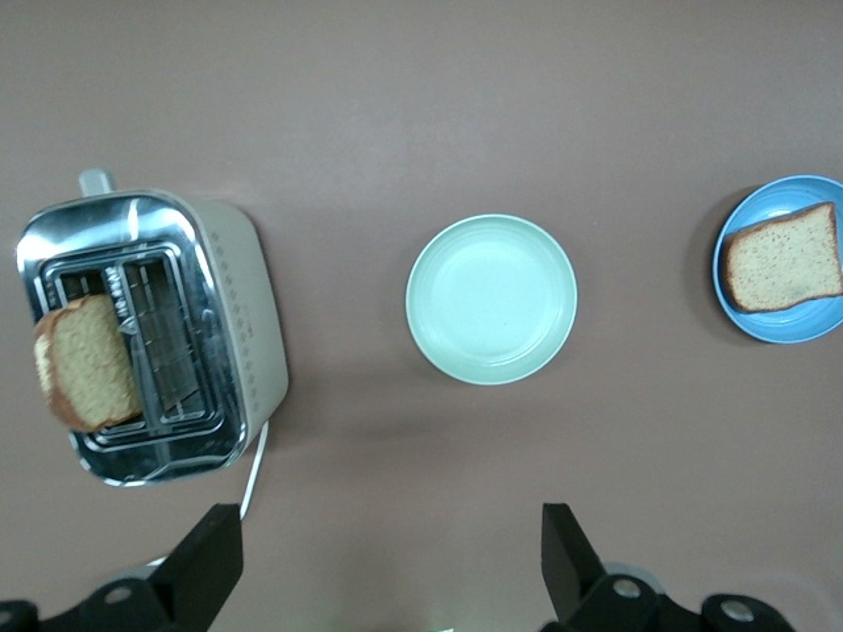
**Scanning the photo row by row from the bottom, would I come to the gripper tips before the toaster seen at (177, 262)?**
Yes

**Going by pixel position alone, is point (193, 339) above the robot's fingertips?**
Yes

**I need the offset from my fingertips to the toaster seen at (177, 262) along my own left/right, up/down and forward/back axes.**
Left 19.2cm / up 8.8cm / forward 25.6cm

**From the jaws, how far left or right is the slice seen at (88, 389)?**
Left 25.8cm

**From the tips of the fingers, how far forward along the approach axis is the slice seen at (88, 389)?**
Around 23.8cm

